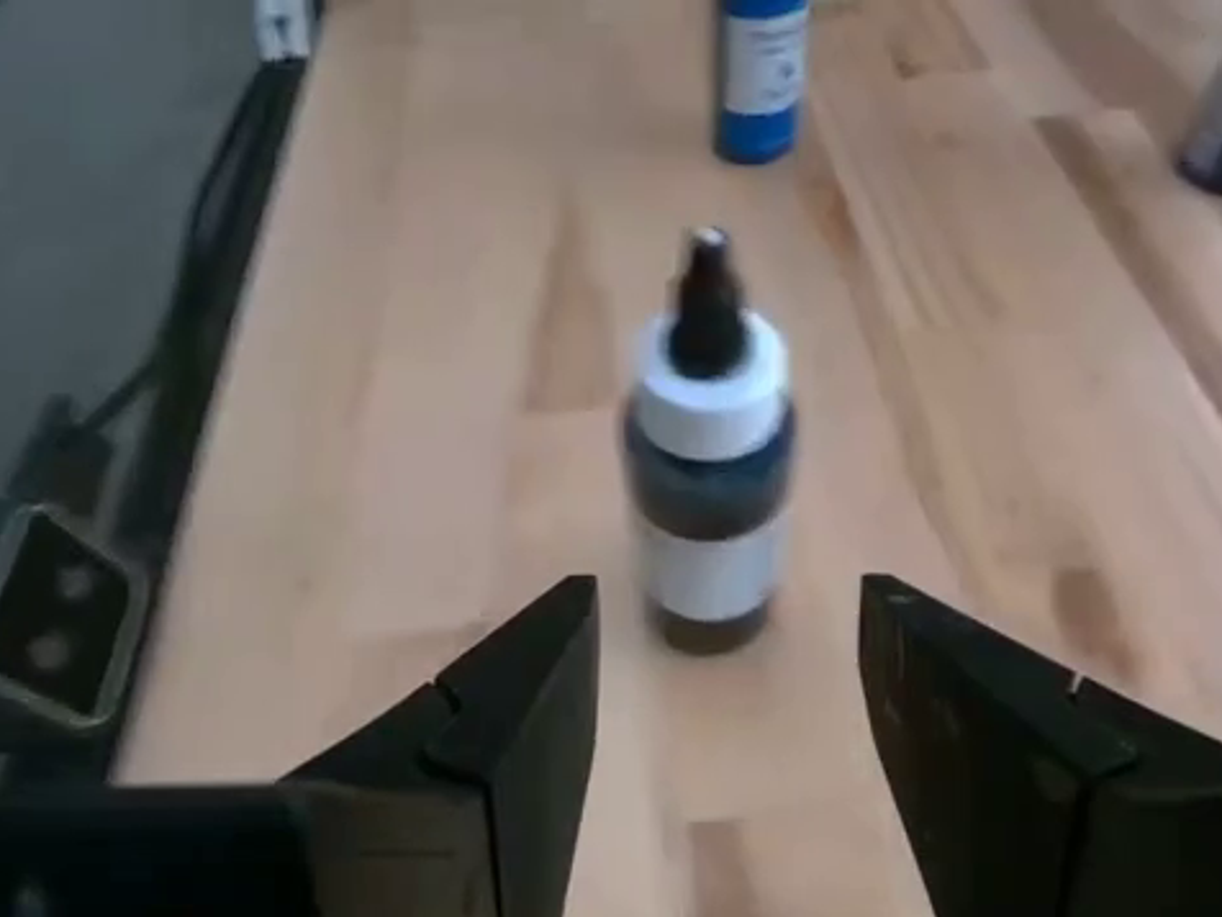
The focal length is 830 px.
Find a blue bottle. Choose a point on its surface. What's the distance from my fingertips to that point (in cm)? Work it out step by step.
Where the fingertips would meet: at (740, 607), depth ≈ 10.9 cm
Blue bottle: at (761, 39), depth ≈ 29.4 cm
Forward = object depth − fingertip depth = 29.4 − 10.9 = 18.5 cm
Right of the fingertips ≈ 2.5 cm
Down from the fingertips ≈ -16.9 cm
Total distance = √(forward² + right² + down²) = √(18.5² + 2.5² + (-16.9)²) = 25.2 cm
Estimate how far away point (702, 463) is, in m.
0.153
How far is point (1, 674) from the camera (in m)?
0.178
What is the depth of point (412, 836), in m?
0.046
